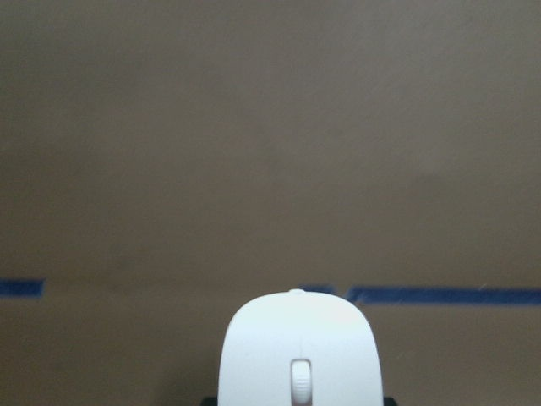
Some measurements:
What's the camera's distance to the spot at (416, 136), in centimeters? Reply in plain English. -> Its depth is about 22.4 centimetres.
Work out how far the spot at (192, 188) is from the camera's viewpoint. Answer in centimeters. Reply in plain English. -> About 22.0 centimetres.
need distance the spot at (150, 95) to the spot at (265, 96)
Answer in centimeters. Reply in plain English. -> About 6.4 centimetres.
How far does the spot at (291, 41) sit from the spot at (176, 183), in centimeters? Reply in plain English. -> Roughly 10.3 centimetres in a straight line.
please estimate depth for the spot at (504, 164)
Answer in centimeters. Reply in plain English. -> The camera is 22.6 centimetres from the spot at (504, 164).
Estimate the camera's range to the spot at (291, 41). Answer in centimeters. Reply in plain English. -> I'd say 22.1 centimetres.
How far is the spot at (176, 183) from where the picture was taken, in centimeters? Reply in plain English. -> 22.0 centimetres from the camera.
